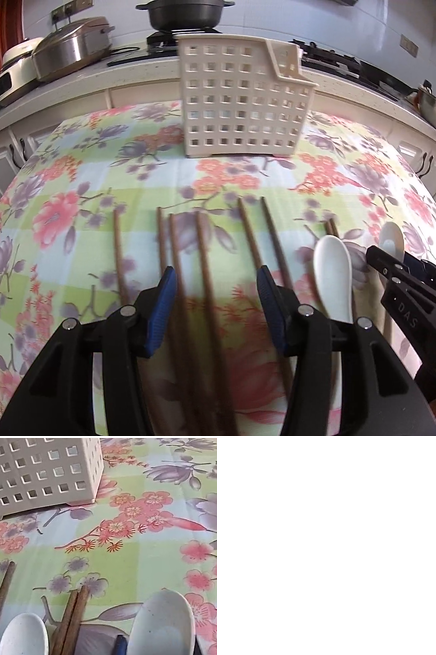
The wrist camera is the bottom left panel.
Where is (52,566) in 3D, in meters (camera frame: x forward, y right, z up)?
(0.189, -0.043, -0.014)

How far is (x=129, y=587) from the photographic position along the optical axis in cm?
15.9

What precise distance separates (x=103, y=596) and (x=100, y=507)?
0.105 m

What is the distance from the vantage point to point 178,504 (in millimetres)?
219

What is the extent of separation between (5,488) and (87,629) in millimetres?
168

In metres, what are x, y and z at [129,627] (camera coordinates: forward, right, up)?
(0.137, 0.011, -0.046)

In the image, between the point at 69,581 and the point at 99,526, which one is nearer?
the point at 69,581

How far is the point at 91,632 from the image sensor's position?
5.50 inches

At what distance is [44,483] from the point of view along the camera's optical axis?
227 millimetres

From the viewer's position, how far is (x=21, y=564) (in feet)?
0.650

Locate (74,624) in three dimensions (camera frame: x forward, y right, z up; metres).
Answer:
(0.146, -0.022, -0.047)

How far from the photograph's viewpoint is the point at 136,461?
305mm

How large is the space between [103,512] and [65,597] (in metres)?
0.094

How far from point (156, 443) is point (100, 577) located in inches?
10.32

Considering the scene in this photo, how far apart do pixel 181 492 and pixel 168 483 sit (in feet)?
0.073

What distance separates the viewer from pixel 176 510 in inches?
8.33

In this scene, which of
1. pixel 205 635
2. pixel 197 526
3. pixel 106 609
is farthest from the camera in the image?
pixel 197 526

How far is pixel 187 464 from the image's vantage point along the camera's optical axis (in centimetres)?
28.0

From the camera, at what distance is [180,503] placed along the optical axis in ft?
0.717

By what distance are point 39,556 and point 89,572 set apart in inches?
2.01

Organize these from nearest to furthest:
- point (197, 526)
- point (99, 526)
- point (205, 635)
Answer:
point (205, 635), point (197, 526), point (99, 526)

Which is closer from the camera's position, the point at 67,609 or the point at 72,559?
the point at 67,609

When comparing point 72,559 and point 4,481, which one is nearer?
point 72,559
